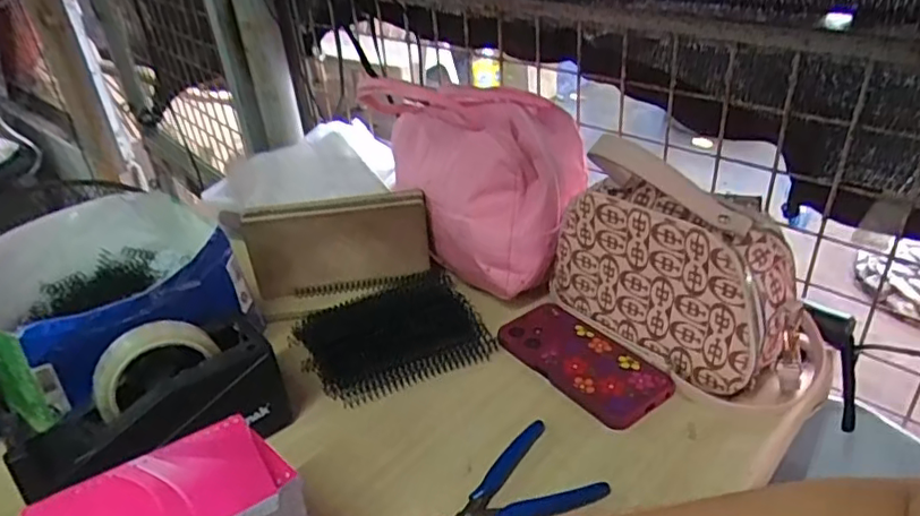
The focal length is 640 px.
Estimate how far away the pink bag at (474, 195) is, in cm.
71.0
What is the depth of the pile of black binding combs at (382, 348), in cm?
64.8
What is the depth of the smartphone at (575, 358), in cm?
60.0
